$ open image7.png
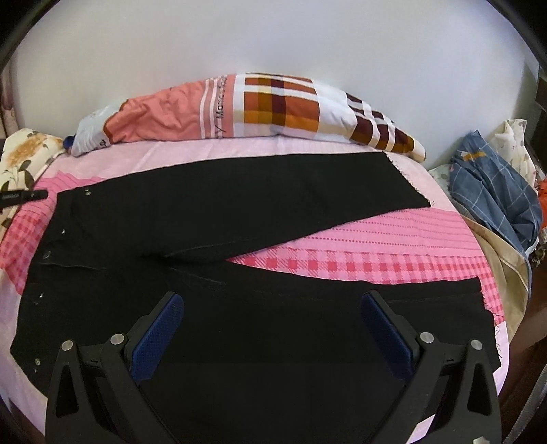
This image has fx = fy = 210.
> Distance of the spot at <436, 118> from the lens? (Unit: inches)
The scene depth at the spot at <436, 118> is 19.7 inches.
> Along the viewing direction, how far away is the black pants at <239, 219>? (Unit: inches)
In camera coordinates, the black pants at <239, 219> have a depth of 10.9 inches.
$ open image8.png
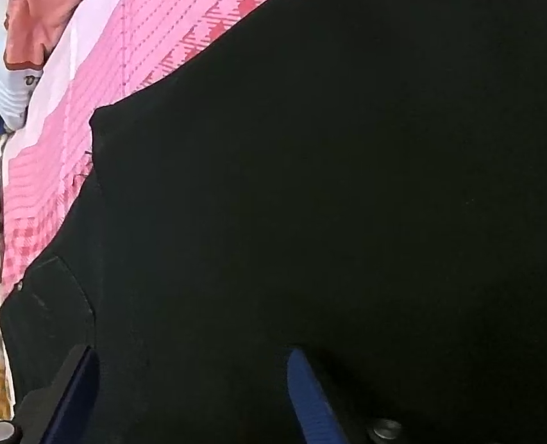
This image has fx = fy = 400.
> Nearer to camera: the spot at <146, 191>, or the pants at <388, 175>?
Of the spot at <146, 191> and the pants at <388, 175>, the lower depth value goes to the pants at <388, 175>.
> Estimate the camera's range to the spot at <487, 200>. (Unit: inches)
The spot at <487, 200> appears at a camera distance of 3.4 inches.
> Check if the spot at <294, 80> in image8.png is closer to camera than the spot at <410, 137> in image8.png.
no
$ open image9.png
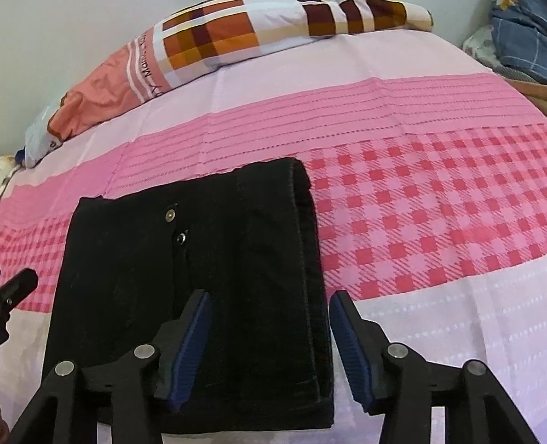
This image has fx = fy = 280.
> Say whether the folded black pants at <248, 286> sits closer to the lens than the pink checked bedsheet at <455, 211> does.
yes
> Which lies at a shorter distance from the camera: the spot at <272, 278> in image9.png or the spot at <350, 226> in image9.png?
Looking at the spot at <272, 278> in image9.png and the spot at <350, 226> in image9.png, what sits nearer the lens is the spot at <272, 278> in image9.png.
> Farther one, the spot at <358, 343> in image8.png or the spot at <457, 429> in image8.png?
Of the pair the spot at <358, 343> in image8.png and the spot at <457, 429> in image8.png, the one farther out is the spot at <358, 343> in image8.png.
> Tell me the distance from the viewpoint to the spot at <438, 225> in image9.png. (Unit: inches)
Seen from the camera, the spot at <438, 225> in image9.png lies at a depth of 7.7 inches.
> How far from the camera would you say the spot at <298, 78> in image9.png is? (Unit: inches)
From where the picture was taken, the spot at <298, 78> in image9.png is about 15.2 inches away.
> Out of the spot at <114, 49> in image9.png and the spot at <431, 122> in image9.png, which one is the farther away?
Between the spot at <114, 49> in image9.png and the spot at <431, 122> in image9.png, the greater distance from the camera belongs to the spot at <114, 49> in image9.png.
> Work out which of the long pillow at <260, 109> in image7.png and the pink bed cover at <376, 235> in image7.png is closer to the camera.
In the comparison between the long pillow at <260, 109> in image7.png and the pink bed cover at <376, 235> in image7.png, the closer to the camera is the pink bed cover.
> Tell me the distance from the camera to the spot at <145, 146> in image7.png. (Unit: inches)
Relative to the camera, the spot at <145, 146> in image7.png sits at a depth of 15.4 inches.
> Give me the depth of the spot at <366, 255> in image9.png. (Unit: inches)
The distance from the camera to the spot at <366, 255> in image9.png comes out to 7.8 inches.
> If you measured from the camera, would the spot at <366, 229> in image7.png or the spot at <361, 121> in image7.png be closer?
Of the spot at <366, 229> in image7.png and the spot at <361, 121> in image7.png, nearest the camera position is the spot at <366, 229> in image7.png.
